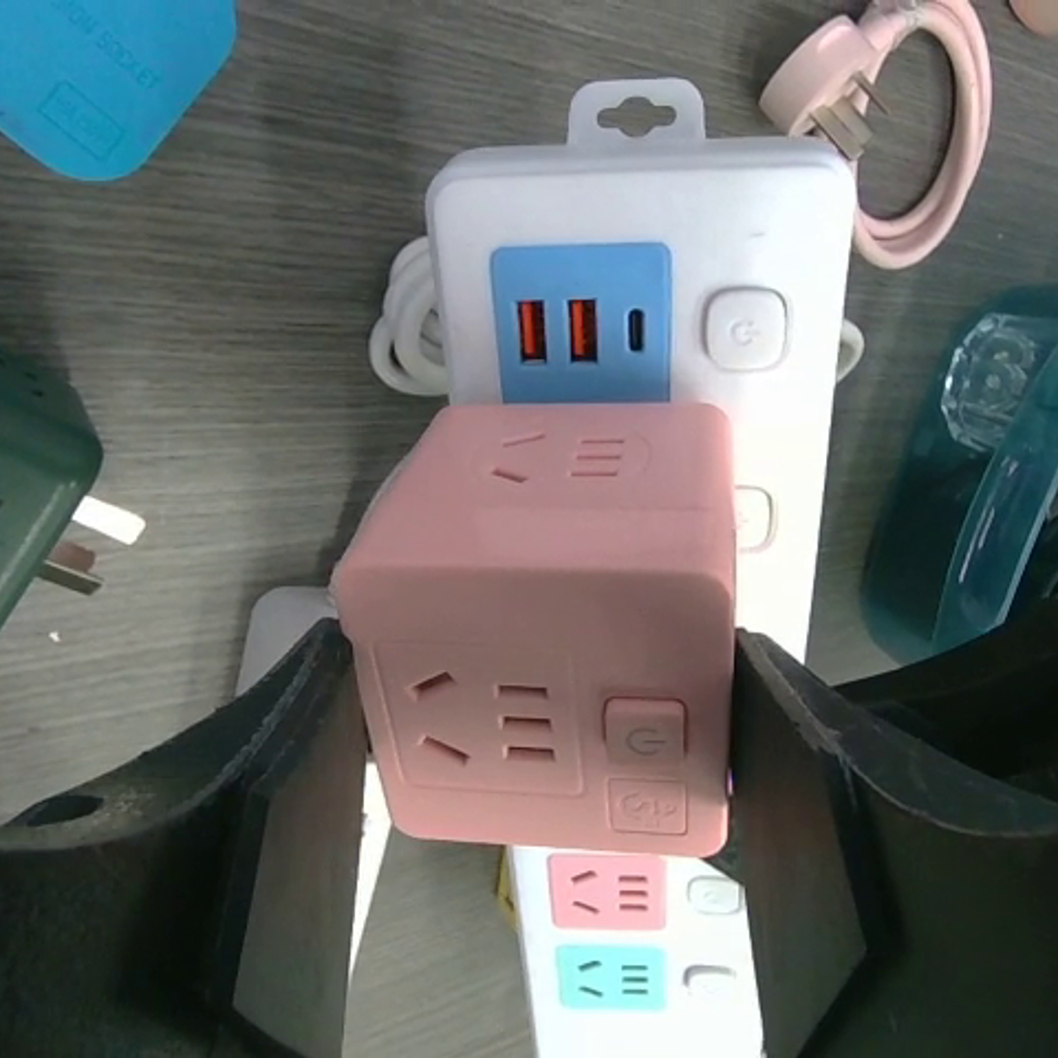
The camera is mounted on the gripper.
further back: the white power strip located at (638, 946) or the pink adapter located at (534, 583): white power strip
estimated width of the pink adapter located at (534, 583) (cm): 5.6
dist the white power strip located at (638, 946) to the pink adapter located at (534, 583) (cm): 18.8
